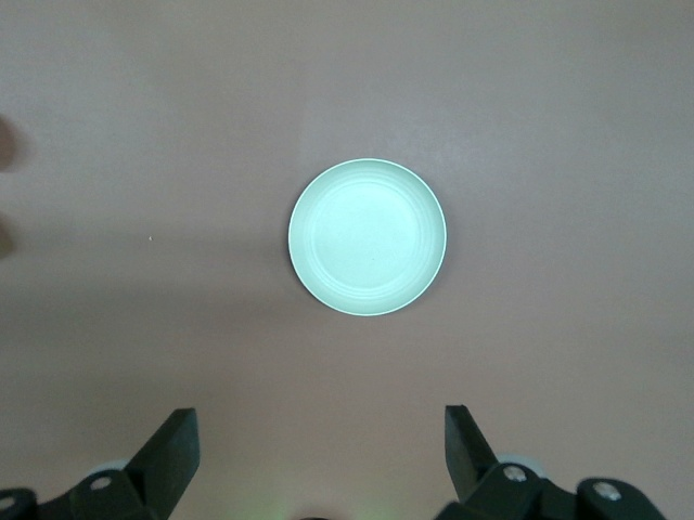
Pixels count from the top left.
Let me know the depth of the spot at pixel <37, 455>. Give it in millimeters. About 668 mm.
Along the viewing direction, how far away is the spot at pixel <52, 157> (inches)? About 23.2 in.
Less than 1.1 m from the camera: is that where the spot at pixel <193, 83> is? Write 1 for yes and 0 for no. 1
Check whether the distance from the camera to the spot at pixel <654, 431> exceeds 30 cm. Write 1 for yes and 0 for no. 1
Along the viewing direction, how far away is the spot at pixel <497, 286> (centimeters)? About 63.5 cm.
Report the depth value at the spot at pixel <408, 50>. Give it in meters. About 0.574 m.
